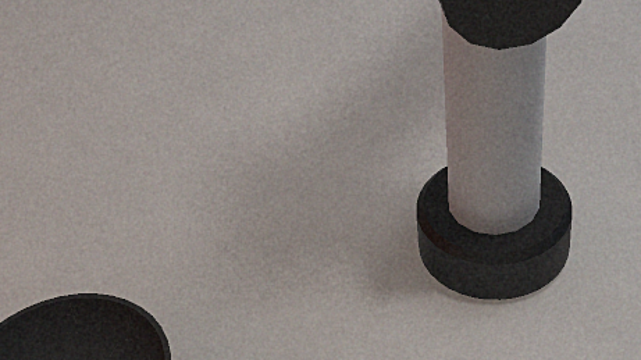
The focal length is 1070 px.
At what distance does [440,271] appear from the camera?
1.832ft

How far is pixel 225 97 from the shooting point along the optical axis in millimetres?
705

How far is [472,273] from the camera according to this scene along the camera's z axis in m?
0.542

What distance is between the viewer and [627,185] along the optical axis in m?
0.607

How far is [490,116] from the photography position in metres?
0.490

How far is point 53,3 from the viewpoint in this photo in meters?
0.810

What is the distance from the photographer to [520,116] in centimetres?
49.2

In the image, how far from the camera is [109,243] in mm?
619

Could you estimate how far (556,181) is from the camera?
0.566 m
